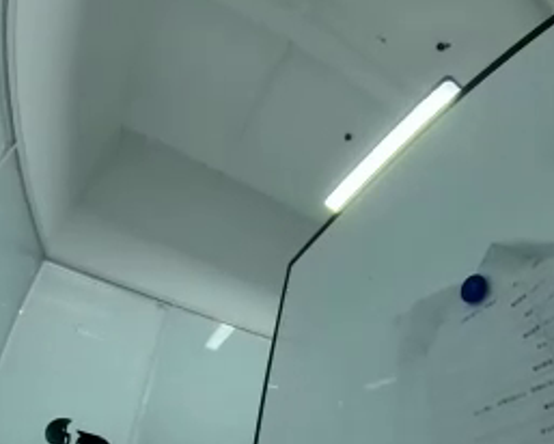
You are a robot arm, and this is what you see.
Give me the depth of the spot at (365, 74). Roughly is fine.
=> 241cm.
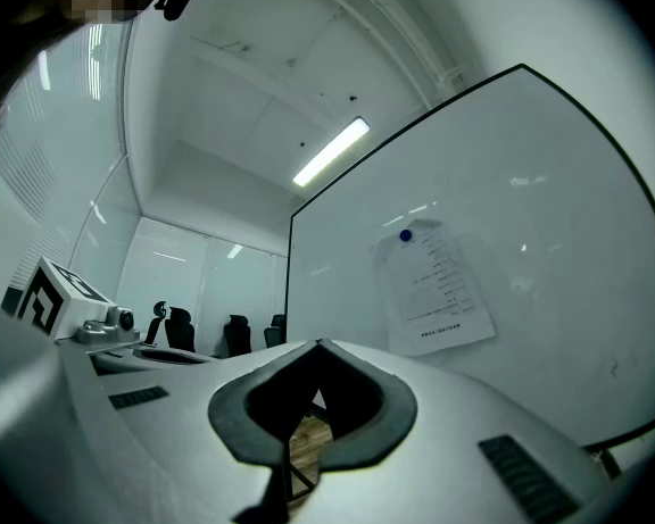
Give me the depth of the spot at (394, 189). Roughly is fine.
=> 48cm.
